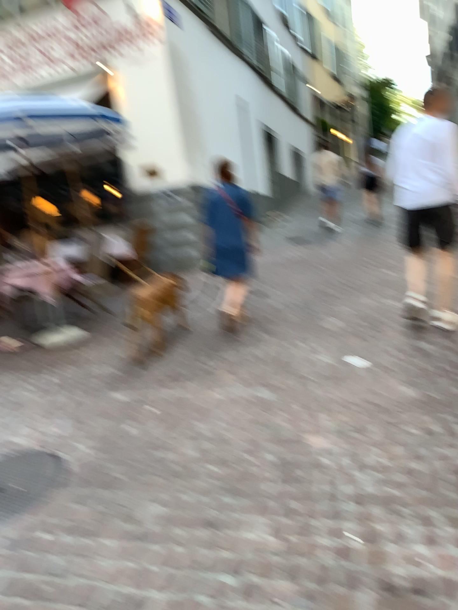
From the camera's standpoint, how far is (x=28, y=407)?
3.34m

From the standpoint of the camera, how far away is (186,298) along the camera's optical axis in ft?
16.3

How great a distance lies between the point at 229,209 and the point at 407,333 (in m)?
1.87

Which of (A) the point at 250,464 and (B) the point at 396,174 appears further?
(B) the point at 396,174

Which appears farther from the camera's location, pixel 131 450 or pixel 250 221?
pixel 250 221

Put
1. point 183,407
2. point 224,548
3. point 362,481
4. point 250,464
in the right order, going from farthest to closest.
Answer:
point 183,407
point 250,464
point 362,481
point 224,548

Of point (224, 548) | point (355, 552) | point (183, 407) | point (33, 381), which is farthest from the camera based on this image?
point (33, 381)

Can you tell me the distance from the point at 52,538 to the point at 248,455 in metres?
0.97

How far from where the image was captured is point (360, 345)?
3.83m

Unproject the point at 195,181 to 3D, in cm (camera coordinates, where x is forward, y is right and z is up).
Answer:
(486, -31, 112)

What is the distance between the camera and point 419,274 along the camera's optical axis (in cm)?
405

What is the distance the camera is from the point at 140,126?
14.5ft

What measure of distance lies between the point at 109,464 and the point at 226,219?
8.28ft

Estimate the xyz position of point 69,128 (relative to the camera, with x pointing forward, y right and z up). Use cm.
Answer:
(404, -126, 135)

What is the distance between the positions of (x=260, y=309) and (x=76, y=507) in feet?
8.73

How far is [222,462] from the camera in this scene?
8.36 feet

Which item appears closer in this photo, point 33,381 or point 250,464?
point 250,464

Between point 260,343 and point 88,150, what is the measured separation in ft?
7.03

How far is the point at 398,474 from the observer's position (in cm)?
228

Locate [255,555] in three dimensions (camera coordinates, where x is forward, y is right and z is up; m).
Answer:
(1.90, 0.10, -0.96)

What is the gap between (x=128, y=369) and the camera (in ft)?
12.7

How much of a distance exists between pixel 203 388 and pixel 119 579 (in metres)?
1.67

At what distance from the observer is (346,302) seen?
176 inches
